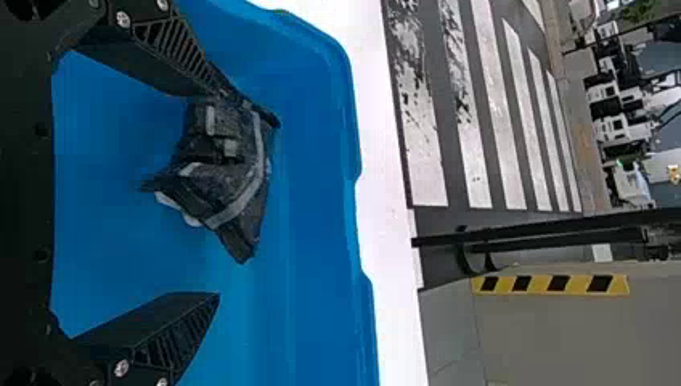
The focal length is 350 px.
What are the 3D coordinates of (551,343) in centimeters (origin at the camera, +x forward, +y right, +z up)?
(188.8, 112.8, -82.9)

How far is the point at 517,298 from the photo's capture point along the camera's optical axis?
2.01m

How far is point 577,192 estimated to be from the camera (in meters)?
5.15

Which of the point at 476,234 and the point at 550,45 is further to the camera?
the point at 550,45

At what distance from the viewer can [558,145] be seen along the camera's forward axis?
15.633 feet

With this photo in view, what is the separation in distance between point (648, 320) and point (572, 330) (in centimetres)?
32.4

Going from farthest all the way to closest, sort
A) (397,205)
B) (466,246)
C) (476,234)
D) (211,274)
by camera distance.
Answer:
(466,246), (476,234), (397,205), (211,274)

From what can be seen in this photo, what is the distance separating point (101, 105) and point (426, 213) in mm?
1873

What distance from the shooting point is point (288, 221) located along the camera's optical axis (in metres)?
0.31

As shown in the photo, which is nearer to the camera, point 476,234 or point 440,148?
point 476,234

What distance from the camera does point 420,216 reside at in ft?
6.33

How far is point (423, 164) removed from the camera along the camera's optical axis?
2049 mm

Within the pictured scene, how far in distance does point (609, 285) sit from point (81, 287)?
214.8 cm

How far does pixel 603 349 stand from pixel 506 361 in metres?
0.50

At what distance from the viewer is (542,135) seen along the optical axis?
4.23 metres

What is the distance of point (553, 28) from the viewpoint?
5506mm

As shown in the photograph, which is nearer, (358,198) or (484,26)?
(358,198)

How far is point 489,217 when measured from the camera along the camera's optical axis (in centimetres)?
261.2

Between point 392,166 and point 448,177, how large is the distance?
1897 mm

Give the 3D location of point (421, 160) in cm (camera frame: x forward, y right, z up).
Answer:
(204.9, 44.8, 18.6)

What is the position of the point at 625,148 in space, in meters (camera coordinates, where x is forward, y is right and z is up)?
(5.827, 4.729, 0.725)

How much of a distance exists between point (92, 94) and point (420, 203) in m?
1.83

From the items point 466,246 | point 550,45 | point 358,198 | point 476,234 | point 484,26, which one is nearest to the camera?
point 358,198
